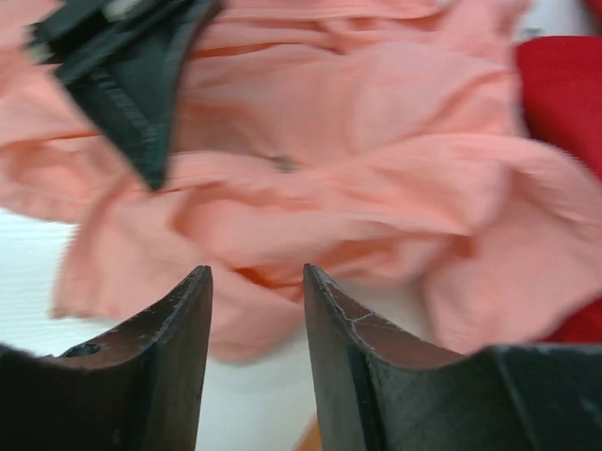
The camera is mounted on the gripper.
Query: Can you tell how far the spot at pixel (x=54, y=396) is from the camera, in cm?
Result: 3.9 cm.
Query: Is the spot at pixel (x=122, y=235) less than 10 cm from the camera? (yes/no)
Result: No.
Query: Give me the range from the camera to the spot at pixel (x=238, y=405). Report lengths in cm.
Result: 27.9 cm.
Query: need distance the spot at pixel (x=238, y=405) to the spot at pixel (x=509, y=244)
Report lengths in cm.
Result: 21.0 cm.
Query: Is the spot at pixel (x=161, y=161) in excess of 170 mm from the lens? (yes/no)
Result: Yes.
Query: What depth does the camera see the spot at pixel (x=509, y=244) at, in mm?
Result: 276 mm.
